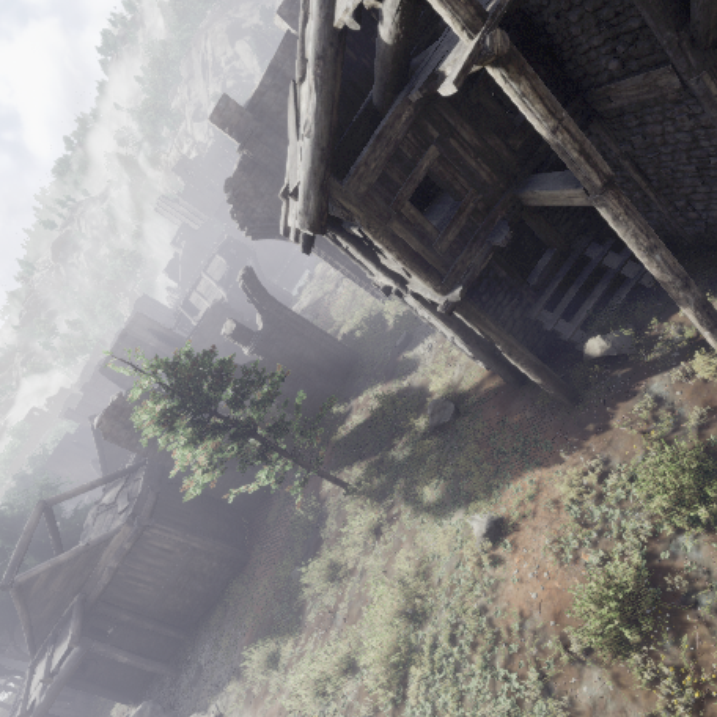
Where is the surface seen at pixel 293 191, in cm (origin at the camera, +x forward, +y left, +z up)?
(1128, 132, 350)

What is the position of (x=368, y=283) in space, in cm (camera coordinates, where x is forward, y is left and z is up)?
(2614, -64, 369)

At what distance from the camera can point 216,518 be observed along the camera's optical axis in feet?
81.6

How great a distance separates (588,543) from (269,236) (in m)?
20.0

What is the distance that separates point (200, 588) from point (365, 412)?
11.4m

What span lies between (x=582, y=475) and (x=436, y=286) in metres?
5.11

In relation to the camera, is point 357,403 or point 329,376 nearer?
point 357,403

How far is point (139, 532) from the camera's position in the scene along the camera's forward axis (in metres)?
21.9

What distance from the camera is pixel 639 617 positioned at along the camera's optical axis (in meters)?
7.64

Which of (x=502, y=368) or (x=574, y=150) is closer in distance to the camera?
(x=574, y=150)

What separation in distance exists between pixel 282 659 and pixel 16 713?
2580 centimetres

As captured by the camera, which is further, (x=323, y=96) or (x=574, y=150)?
(x=323, y=96)

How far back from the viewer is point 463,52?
7206 mm

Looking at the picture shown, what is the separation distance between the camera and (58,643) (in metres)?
22.2

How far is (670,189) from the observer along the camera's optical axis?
34.5 feet

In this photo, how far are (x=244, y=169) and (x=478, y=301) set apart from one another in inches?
590

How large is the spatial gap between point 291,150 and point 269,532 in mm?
16786

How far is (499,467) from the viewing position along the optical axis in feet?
41.8

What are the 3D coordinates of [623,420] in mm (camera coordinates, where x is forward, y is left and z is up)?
(10309, -5754, -1352)

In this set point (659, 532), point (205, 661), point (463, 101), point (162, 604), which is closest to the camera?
point (659, 532)

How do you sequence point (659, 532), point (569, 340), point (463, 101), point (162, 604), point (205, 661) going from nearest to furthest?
point (659, 532) < point (463, 101) < point (569, 340) < point (205, 661) < point (162, 604)

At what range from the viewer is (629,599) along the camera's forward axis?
7.95 m

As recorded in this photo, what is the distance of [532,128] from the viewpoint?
9.85 metres
